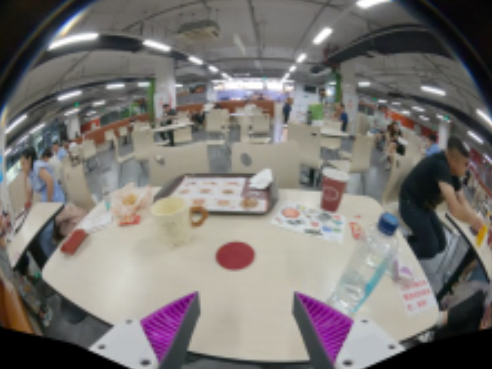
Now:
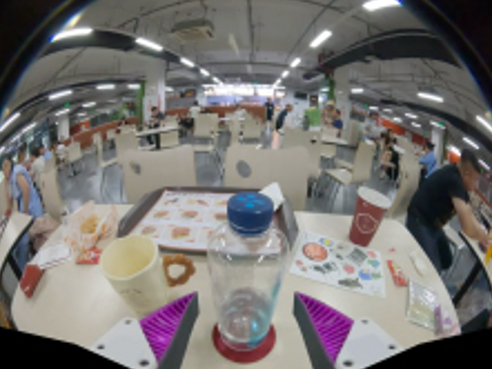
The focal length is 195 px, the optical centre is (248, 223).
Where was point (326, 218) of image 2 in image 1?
[305, 193]
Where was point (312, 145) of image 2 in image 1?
[313, 138]
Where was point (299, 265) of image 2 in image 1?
[277, 220]
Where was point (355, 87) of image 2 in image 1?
[361, 81]
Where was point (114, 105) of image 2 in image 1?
[124, 103]
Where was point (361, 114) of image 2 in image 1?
[370, 107]
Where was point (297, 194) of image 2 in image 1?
[290, 178]
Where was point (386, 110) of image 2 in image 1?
[394, 103]
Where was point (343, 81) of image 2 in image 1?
[350, 74]
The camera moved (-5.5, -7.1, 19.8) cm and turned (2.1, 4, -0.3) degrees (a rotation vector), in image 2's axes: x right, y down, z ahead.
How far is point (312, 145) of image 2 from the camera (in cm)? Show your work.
Same point in image 1: (313, 138)
Lens distortion: too large to triangulate
Estimated depth ≈ 154.6 cm
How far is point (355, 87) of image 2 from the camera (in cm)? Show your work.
Same point in image 1: (361, 81)
Lens distortion: too large to triangulate
Estimated depth ≈ 510.0 cm
